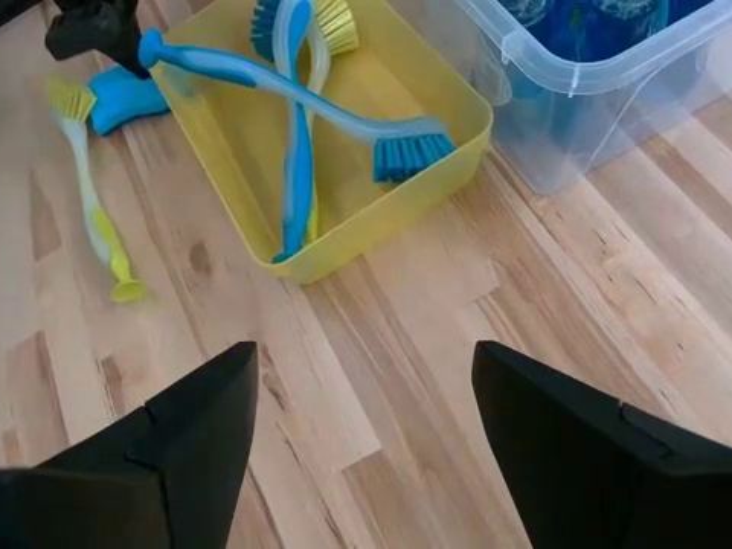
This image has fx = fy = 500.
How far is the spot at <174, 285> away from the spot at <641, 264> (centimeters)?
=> Roughly 35.0 cm.
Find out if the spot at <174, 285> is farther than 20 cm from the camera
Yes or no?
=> yes
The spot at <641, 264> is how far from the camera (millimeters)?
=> Maybe 346 mm.
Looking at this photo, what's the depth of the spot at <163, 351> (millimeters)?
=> Depth: 386 mm.
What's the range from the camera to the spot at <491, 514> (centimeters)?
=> About 31.0 cm.
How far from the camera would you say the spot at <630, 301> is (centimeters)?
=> Looks like 33.9 cm.
